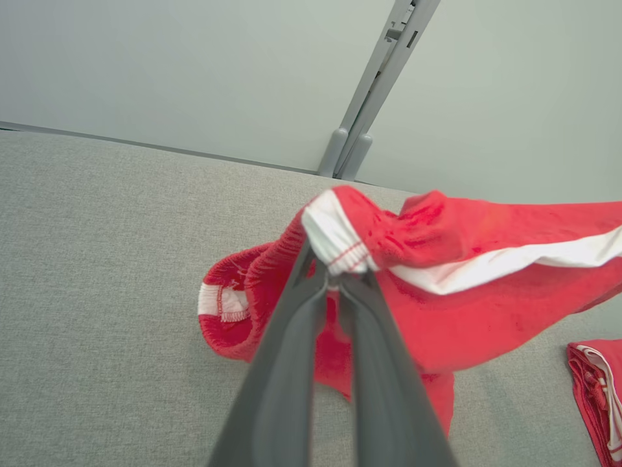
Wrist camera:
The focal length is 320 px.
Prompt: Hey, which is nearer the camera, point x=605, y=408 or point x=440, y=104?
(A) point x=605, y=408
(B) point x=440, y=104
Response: A

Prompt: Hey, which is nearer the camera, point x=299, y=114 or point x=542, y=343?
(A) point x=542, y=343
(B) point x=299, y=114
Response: A

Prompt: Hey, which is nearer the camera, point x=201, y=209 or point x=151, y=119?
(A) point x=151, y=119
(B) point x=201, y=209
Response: B

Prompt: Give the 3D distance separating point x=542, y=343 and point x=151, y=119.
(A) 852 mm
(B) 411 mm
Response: A

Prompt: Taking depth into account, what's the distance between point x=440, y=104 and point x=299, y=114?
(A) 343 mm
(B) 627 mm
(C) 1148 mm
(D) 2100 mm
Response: A

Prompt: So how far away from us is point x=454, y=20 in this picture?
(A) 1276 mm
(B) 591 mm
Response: B

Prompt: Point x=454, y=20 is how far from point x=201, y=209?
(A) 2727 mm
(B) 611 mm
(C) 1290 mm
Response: B

